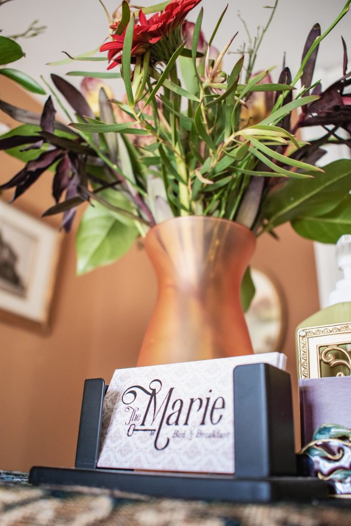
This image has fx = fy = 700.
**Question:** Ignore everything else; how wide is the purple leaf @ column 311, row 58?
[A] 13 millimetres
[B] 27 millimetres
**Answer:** [A]

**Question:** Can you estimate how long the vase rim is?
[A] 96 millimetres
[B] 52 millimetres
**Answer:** [A]

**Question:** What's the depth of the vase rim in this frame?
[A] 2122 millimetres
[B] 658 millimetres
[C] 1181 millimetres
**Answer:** [B]

